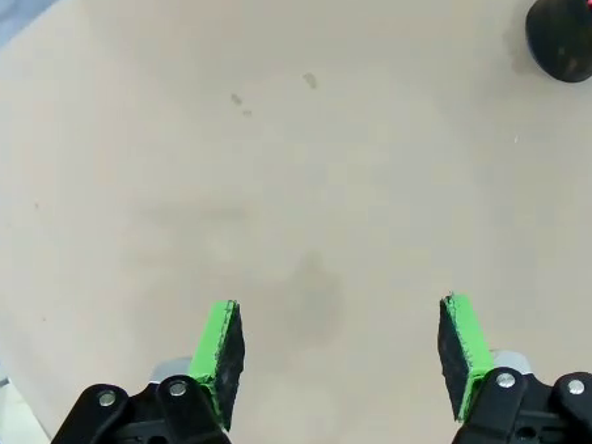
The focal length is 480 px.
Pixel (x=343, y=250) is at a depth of 35.7 centimeters.
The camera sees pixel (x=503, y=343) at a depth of 35.9 centimeters.
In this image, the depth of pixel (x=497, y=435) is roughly 8.2 centimeters.
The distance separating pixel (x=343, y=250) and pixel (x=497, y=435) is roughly 27.6 centimeters.
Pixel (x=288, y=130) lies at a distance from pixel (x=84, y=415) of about 28.5 centimeters.
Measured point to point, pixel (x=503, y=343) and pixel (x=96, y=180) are 35.7 centimeters apart.
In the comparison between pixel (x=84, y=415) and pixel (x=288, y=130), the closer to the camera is pixel (x=84, y=415).
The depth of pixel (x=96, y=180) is 35.7 centimeters.
